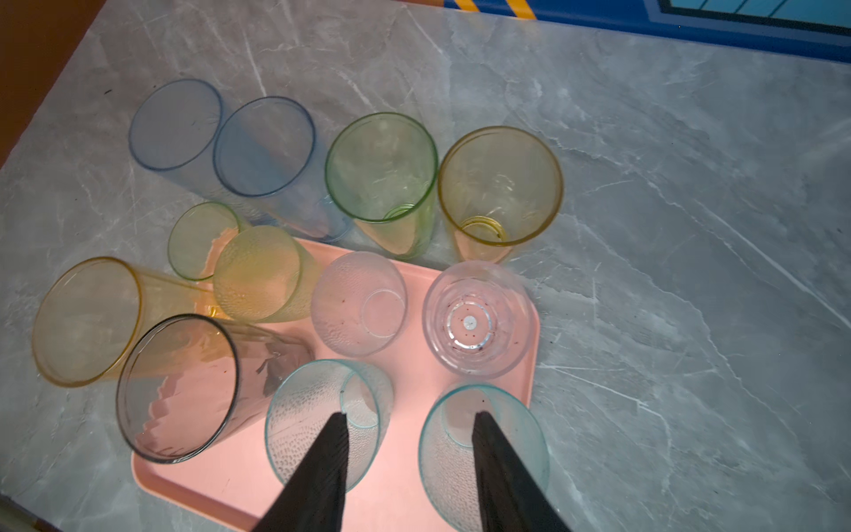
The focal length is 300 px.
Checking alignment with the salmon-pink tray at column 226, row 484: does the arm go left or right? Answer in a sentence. Compared with the jaws, the salmon-pink tray at column 226, row 484 is off to the left.
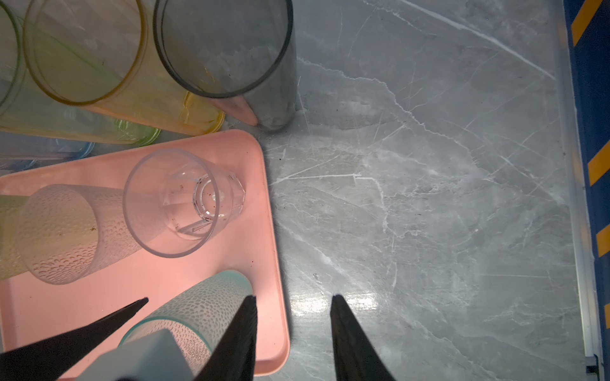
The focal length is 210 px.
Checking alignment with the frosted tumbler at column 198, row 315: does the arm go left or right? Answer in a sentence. Compared with the jaws, the frosted tumbler at column 198, row 315 is off to the left.
